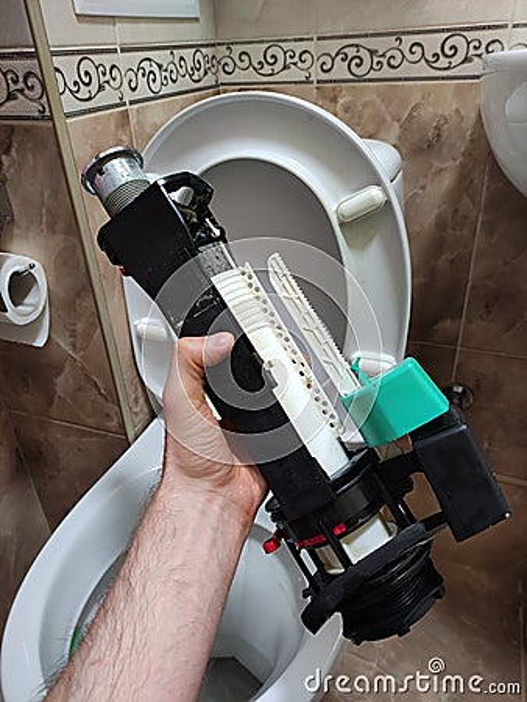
- Longest visible extent of the toilet fill valve @ (298, 409)?
1. 0.39 m
2. 0.82 m
- 1.
- How wide should I open the fingers to get around the green plastic clip @ (393, 403)?
1. 0.04 m
2. 0.06 m
3. 0.02 m
- 2.
- Judging by the image, how wide do you think the toilet fill valve @ (298, 409) is?
1. 0.03 m
2. 0.07 m
3. 0.13 m
- 3.
